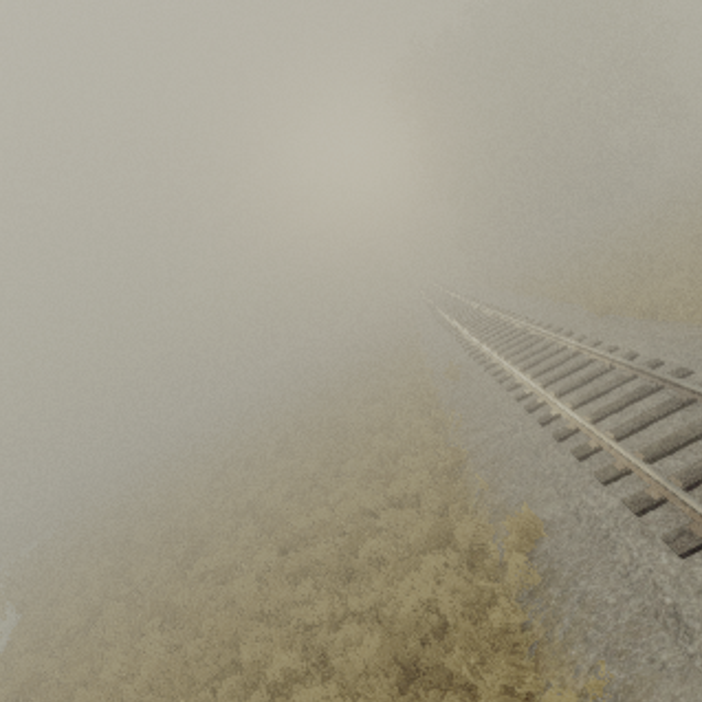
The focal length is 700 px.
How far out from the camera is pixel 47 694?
1527 cm

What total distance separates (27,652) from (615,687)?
17410 millimetres

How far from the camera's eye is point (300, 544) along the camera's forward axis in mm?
15352

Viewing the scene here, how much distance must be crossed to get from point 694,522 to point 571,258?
1246 inches

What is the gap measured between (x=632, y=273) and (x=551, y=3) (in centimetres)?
3097

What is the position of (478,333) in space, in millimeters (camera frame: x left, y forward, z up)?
(-4929, 28285, 879)

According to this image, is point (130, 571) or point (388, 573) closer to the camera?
point (388, 573)

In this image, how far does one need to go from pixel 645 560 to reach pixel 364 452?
13.0 metres

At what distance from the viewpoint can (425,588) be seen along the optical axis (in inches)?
400

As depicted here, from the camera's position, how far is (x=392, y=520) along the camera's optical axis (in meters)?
13.8

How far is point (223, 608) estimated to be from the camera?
1521 cm

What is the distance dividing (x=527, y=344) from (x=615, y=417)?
900cm

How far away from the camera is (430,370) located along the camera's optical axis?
87.8 ft

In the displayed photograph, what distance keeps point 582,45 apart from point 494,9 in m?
7.26

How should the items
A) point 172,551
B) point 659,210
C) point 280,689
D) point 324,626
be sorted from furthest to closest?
1. point 659,210
2. point 172,551
3. point 324,626
4. point 280,689

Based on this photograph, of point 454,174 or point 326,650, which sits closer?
point 326,650

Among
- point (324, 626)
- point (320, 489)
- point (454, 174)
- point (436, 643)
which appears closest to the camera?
point (436, 643)

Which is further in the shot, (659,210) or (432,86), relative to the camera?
(432,86)

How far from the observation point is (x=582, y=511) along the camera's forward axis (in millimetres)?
10025

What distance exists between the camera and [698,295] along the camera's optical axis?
17344 mm
